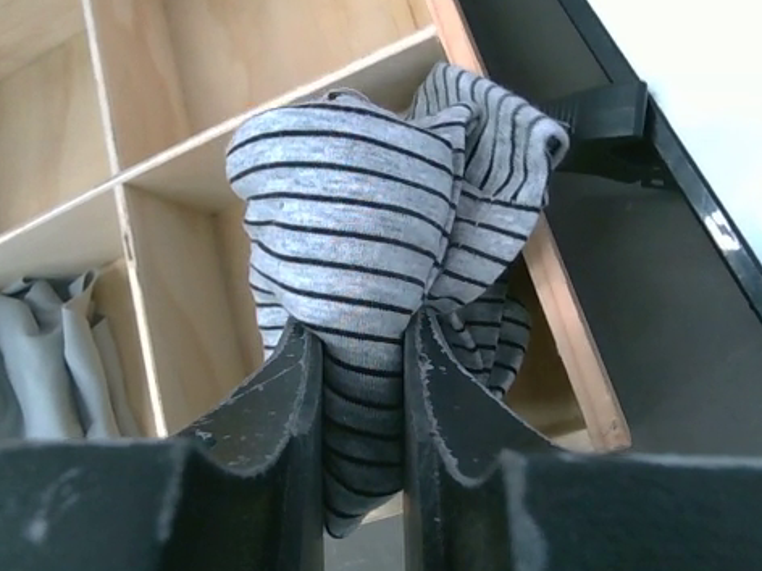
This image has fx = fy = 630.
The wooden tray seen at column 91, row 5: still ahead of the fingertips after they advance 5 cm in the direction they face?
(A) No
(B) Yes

(B) Yes

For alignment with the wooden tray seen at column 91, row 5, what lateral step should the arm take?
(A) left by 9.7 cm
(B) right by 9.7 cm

(A) left by 9.7 cm

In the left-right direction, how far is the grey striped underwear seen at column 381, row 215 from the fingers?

right by 0.3 cm

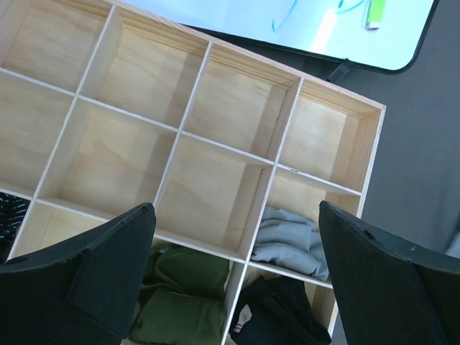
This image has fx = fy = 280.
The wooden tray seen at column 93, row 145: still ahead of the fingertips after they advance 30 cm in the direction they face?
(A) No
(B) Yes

(A) No

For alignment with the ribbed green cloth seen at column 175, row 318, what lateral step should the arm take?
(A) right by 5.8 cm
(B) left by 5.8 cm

(B) left by 5.8 cm

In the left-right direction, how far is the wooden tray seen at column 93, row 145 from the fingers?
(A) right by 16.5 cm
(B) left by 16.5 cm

(B) left by 16.5 cm

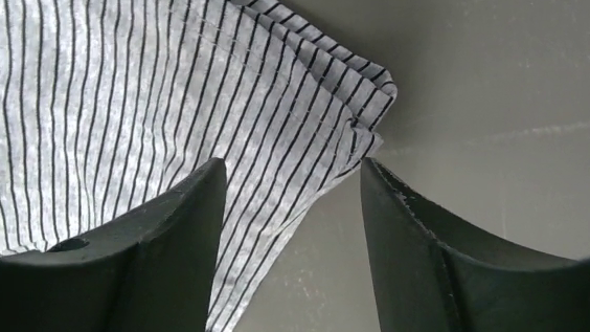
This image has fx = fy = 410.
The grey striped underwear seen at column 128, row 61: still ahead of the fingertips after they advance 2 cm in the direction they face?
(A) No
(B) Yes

(B) Yes

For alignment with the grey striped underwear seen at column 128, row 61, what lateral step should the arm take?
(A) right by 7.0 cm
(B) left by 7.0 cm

(B) left by 7.0 cm

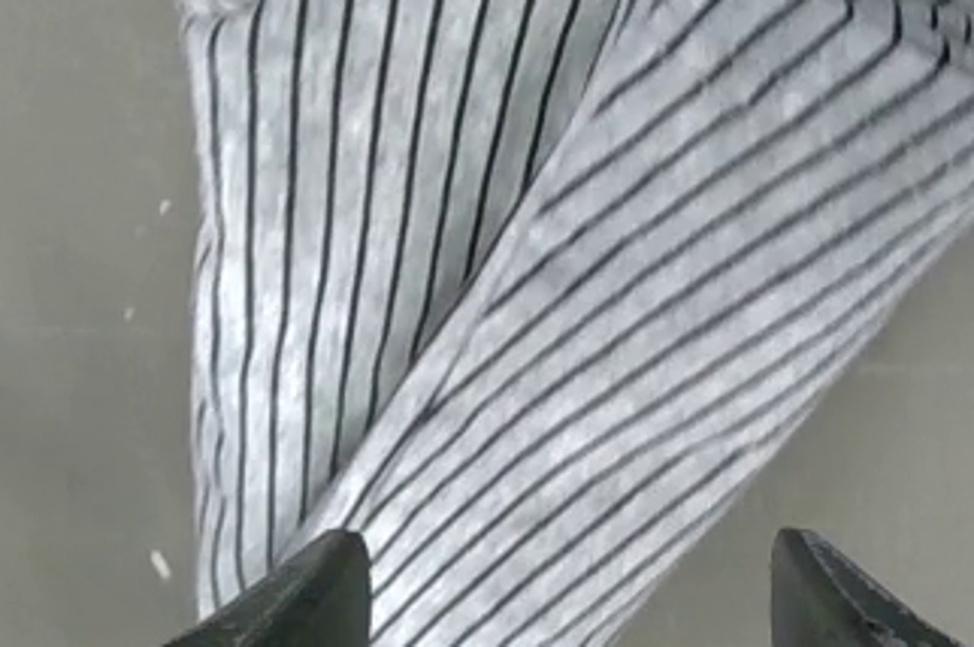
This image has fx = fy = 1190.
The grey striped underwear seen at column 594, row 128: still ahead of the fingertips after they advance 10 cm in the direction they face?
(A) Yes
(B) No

(B) No

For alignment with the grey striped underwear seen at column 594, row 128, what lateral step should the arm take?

right by 0.3 cm

